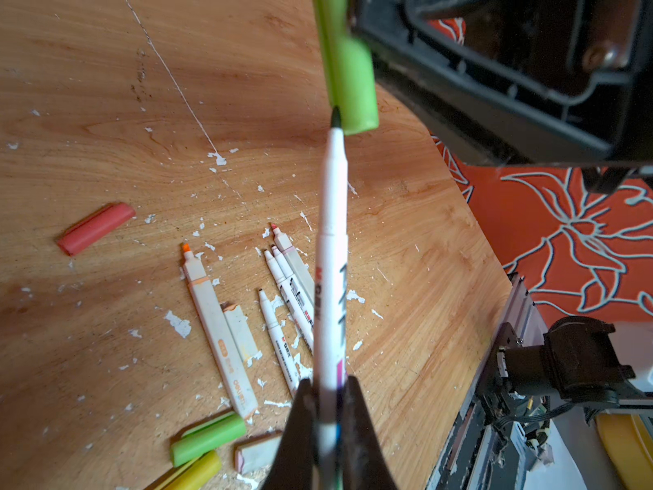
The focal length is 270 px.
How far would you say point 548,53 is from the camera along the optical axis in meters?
0.08

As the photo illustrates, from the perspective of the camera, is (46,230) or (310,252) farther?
(310,252)

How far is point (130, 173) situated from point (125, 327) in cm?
10.4

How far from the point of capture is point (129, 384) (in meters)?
0.16

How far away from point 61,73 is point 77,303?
0.523 feet

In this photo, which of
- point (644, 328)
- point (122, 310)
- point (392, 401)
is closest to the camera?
point (122, 310)

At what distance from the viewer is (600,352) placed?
34.0 cm

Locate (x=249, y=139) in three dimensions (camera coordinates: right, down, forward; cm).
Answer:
(-8.1, -10.3, 28.4)

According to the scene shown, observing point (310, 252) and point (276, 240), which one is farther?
point (310, 252)

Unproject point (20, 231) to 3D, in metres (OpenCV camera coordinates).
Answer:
(-0.174, -0.007, 0.153)

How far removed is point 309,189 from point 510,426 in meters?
0.41

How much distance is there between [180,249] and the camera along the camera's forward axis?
20.4 cm

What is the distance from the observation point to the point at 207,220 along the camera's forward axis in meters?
0.23

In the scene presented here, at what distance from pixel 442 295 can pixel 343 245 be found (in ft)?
1.24

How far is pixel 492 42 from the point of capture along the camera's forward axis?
97 mm

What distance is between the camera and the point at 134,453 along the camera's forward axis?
153mm

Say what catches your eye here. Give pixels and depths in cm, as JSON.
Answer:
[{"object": "yellow cap", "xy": [197, 471], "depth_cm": 16.2}, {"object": "orange-red cap", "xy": [95, 229], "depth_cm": 16.8}, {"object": "slim white marker pen", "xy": [332, 254], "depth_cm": 8.2}]

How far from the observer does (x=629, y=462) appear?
1.888ft
